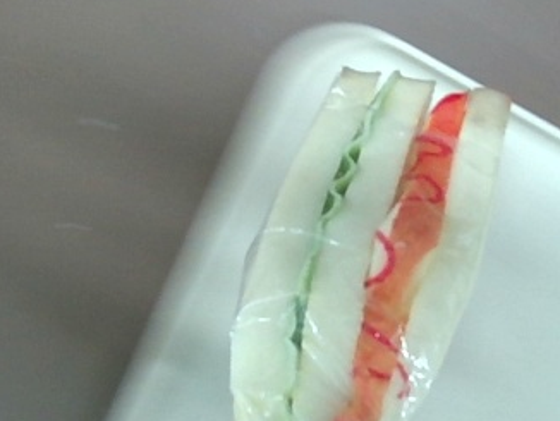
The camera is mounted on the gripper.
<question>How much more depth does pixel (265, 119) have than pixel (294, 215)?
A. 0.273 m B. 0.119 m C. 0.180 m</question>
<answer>B.</answer>
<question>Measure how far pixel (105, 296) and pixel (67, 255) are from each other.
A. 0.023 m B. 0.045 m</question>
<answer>A.</answer>
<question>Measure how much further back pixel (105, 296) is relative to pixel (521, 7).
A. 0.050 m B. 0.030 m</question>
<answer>A.</answer>
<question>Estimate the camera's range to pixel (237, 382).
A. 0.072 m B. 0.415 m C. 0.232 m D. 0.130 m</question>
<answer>D.</answer>
